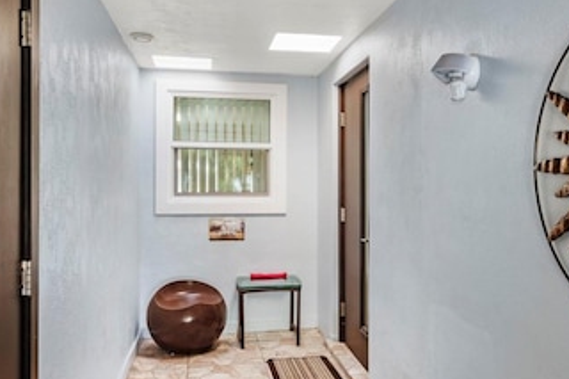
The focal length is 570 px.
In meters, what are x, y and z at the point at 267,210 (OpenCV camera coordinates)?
(-0.14, 0.19, 5.22)

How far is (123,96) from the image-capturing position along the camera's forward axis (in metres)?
4.13

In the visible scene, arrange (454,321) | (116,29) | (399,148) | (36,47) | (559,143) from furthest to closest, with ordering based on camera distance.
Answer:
(116,29) > (399,148) > (454,321) > (36,47) > (559,143)

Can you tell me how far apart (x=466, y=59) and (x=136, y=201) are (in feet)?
11.4

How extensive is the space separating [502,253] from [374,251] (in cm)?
156

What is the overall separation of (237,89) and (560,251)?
12.9 ft

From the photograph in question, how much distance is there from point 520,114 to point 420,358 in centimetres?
137

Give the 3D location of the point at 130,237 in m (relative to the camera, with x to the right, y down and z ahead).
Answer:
(-1.15, 0.37, 4.48)

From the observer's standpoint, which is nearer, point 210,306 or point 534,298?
point 534,298

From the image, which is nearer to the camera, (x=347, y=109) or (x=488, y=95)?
(x=488, y=95)

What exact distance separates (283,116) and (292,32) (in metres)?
1.51

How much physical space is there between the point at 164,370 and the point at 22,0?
301cm

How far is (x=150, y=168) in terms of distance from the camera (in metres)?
5.11

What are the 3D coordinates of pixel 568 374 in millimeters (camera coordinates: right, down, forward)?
(809, 527, 1561)

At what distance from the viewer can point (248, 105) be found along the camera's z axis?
530cm

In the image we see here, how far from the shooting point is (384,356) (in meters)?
3.25

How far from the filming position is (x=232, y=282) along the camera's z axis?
5.21m

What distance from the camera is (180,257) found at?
16.9 ft

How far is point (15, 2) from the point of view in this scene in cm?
182

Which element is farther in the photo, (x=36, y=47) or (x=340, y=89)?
(x=340, y=89)

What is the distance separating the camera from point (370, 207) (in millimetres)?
3528

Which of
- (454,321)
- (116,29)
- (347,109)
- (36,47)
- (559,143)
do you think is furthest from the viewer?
(347,109)

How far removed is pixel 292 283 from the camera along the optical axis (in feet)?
16.2
